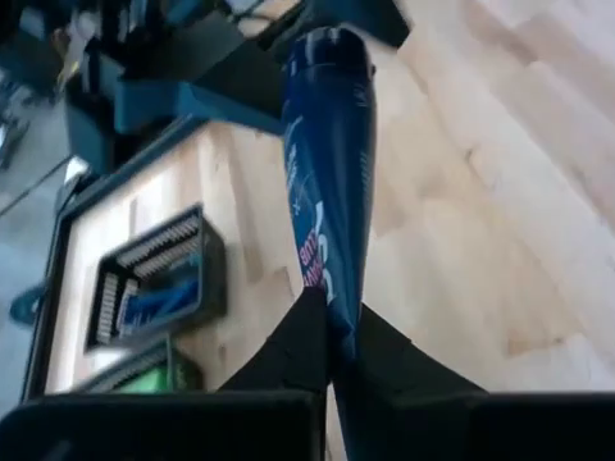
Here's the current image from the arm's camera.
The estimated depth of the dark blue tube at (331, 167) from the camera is 10 centimeters.
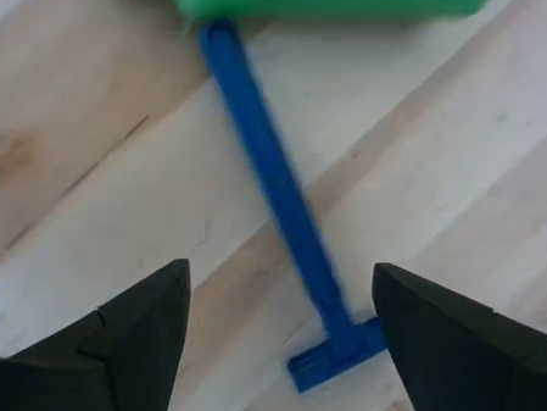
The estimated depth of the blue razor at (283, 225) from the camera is 12 centimeters.
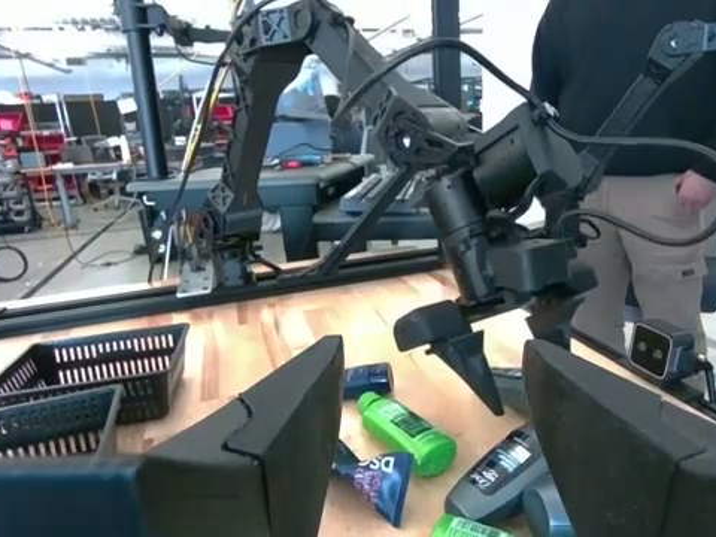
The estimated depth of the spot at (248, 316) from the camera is 69 centimeters.
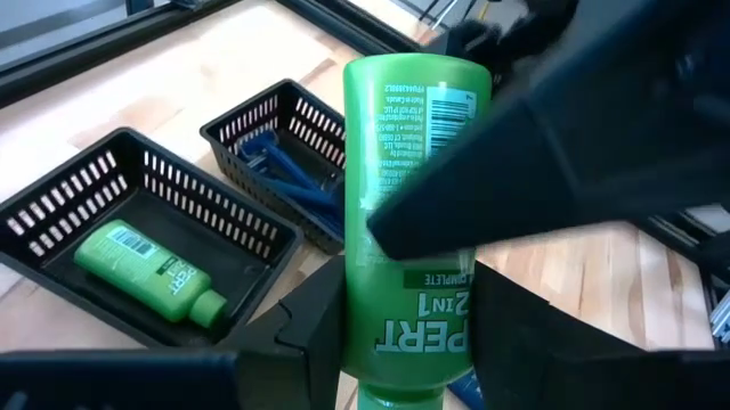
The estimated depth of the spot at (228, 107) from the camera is 38 centimeters.
